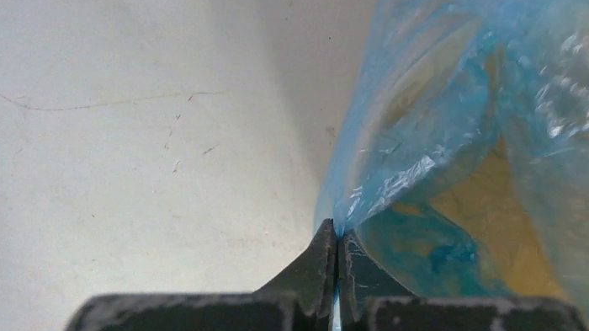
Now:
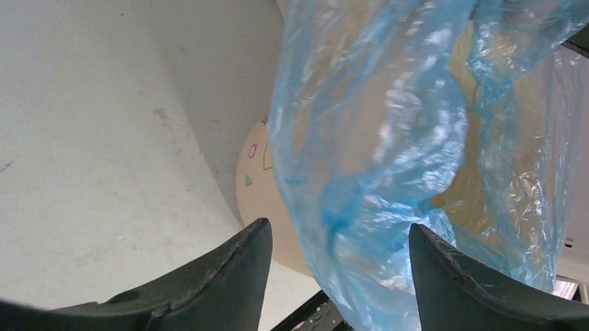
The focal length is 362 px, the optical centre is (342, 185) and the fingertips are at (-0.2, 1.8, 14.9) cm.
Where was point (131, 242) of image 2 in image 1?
[272, 239]
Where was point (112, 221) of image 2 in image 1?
[265, 216]
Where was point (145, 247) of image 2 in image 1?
[281, 245]
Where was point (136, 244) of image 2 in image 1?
[276, 241]
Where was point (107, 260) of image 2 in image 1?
[250, 248]
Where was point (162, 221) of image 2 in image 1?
[302, 226]
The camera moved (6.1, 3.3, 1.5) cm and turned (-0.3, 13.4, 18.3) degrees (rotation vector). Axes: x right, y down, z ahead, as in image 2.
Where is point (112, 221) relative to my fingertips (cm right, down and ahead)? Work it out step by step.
In image 1: (265, 216)
Lens distortion: small
With the camera's turn undone = (265, 216) rotated by (0.3, -13.4, -18.3) degrees = (187, 255)
Disparity in x = 187 - 112 = 75 px
Pixels from centre = 187 - 342 = -155 px
Depth = (focal length * move right - pixels from centre * move ahead) / disparity = (362 * 6.1 - (-155) * 1.5) / 75 = (2208.2 - (-232.5)) / 75 = 2440.7 / 75 = 32.5 cm
Right of the camera ~ -20.9 cm
Down from the camera ~ 3.2 cm
From the fingertips = (right, down, depth) - fingertips = (-20.9, 3.2, 32.5) - (-0.2, 1.8, 14.9) = (-20.7, 1.4, 17.6) cm
Is that point where the fingertips would close? no
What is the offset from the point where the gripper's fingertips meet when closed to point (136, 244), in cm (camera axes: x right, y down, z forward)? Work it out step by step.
In image 1: (276, 241)
Lens distortion: small
With the camera's turn undone = (276, 241) rotated by (0.3, -13.4, -18.3) degrees = (207, 276)
Disparity in x = 207 - 136 = 71 px
Pixels from centre = 207 - 342 = -135 px
Depth = (focal length * move right - pixels from centre * move ahead) / disparity = (362 * 6.1 - (-135) * 1.5) / 71 = (2208.2 - (-202.5)) / 71 = 2410.7 / 71 = 34.0 cm
Right of the camera = (x - centre x) * depth / focal length = (136 - 342) * 34.0 / 362 = -19.3 cm
Down from the camera = (y - centre y) * depth / focal length = (244 - 185) * 34.0 / 362 = 5.5 cm
From the fingertips = (right, down, depth) - fingertips = (-19.3, 5.5, 34.0) - (-0.2, 1.8, 14.9) = (-19.1, 3.7, 19.1) cm
Is that point where the fingertips would close? no
